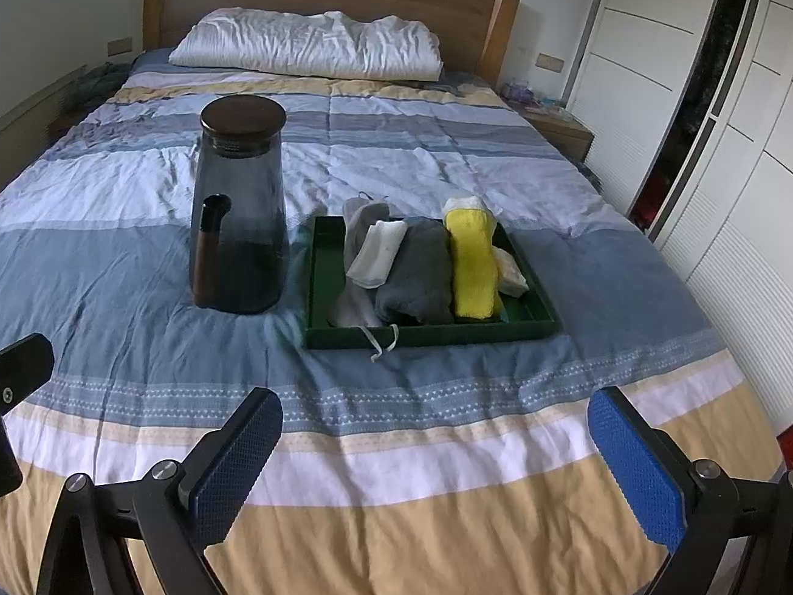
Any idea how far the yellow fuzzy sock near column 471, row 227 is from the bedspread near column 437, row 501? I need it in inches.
13.4 in.

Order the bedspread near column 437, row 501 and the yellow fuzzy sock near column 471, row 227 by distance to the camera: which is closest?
The bedspread.

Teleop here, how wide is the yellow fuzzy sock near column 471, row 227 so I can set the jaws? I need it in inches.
2.1 in.

